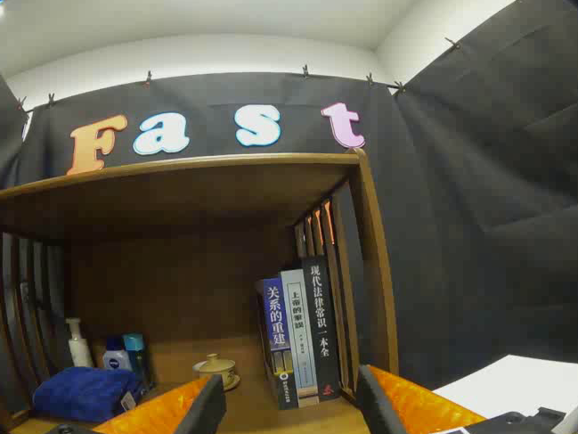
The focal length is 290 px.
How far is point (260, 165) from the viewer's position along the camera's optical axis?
341 millimetres

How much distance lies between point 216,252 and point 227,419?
15.65 inches

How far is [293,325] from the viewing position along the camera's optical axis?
0.400 meters

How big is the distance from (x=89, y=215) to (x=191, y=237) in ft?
0.868

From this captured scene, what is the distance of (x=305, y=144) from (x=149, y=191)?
0.821 metres

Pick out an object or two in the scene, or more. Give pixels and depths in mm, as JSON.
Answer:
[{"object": "folded blue towel", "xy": [82, 392], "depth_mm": 292}, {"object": "white pump bottle", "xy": [77, 345], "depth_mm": 434}, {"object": "small lidded cup", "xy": [215, 367], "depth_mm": 456}]

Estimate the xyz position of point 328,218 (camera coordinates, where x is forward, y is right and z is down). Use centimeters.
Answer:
(46.9, 6.3, 0.2)

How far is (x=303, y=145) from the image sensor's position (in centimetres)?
108.5

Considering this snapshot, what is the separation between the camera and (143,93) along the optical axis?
96.9 centimetres

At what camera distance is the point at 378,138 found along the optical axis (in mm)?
1197

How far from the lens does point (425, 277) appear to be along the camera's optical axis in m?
1.036

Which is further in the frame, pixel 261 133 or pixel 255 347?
pixel 261 133

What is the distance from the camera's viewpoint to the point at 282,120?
109.9cm

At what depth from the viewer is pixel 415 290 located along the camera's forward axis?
3.298 ft

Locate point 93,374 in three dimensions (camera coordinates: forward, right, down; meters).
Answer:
(0.378, -0.375, 0.322)

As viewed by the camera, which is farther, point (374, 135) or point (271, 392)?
point (374, 135)

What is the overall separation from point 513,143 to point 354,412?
3.833ft

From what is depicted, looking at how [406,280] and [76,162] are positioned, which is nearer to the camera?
[76,162]
